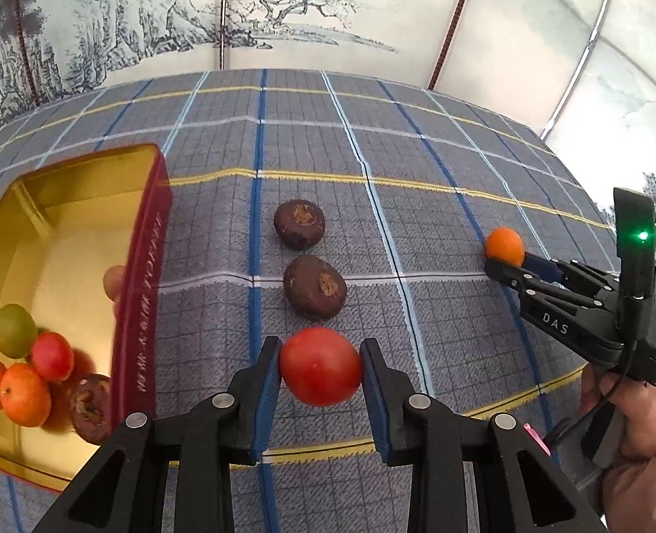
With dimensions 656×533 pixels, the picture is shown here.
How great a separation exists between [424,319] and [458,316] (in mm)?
31

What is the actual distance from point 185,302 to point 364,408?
12.8 centimetres

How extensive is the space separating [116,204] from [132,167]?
3.7 centimetres

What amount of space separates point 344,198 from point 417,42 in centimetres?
54.4

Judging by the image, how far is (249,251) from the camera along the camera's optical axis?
0.661 feet

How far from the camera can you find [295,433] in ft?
0.458

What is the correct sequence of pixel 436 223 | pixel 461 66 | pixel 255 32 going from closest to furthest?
pixel 436 223, pixel 255 32, pixel 461 66

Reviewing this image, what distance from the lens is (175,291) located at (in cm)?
17.3

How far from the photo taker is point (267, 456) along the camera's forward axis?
130 mm

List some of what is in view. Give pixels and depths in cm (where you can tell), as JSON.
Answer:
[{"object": "small red fruit", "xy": [52, 355]}, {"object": "green round fruit", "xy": [14, 330]}, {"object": "round red tomato-like fruit", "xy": [321, 366], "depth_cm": 9.7}]

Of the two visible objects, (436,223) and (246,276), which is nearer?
(246,276)

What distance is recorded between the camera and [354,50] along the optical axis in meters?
0.509

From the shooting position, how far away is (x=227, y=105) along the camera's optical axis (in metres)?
0.321

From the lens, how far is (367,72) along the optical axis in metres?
0.554

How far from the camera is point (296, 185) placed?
249 millimetres

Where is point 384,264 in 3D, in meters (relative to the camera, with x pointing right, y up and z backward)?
(0.042, 0.001, -0.216)

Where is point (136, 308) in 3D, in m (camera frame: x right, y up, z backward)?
(-0.100, -0.022, -0.128)

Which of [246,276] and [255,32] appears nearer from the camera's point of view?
[246,276]
